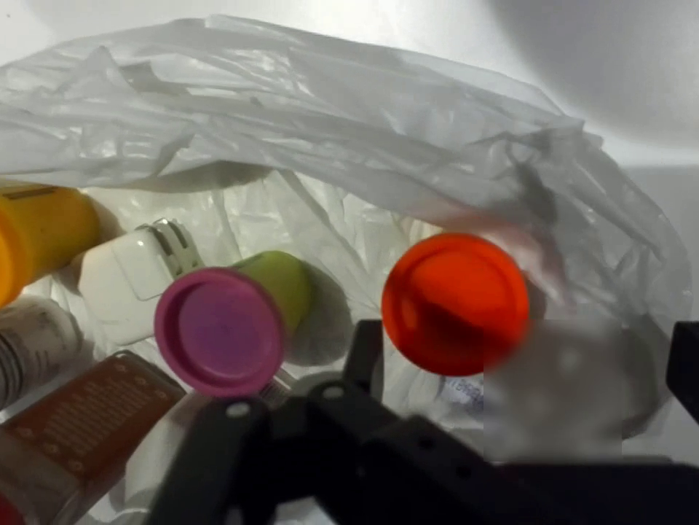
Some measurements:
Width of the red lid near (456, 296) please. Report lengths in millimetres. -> 50
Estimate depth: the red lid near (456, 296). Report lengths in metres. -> 0.185
